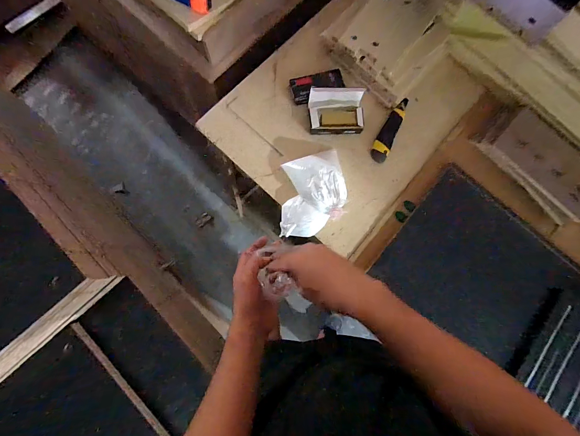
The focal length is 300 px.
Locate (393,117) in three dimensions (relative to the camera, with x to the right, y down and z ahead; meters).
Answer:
(0.243, -0.236, 0.702)

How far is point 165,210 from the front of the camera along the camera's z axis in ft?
4.655

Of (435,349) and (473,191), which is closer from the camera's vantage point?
(435,349)

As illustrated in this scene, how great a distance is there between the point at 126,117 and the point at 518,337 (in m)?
1.753

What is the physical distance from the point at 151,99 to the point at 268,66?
41.52 inches

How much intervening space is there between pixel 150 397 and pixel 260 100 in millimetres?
711

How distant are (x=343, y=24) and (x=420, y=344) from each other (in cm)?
64.6

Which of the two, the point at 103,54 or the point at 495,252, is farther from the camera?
the point at 103,54

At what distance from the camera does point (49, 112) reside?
1.527m

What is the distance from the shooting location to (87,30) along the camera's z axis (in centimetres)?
135.6

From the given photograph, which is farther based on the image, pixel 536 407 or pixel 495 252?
pixel 495 252

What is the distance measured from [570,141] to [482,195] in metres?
0.235

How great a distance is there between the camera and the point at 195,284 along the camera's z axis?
1379 millimetres

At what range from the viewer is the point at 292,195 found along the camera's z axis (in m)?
0.655

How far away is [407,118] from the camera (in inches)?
27.63

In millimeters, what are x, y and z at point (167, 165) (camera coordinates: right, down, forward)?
(-602, -256, 1457)

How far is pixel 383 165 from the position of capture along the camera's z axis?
678 millimetres

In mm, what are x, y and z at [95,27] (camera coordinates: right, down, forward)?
(-880, -864, 1348)

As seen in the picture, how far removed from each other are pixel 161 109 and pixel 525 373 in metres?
1.667

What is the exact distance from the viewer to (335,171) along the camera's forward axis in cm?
61.8

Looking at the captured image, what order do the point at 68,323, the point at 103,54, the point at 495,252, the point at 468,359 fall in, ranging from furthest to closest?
the point at 103,54 > the point at 495,252 > the point at 68,323 > the point at 468,359

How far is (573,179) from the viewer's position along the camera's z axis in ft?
2.225

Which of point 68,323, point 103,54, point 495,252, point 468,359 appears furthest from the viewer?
point 103,54
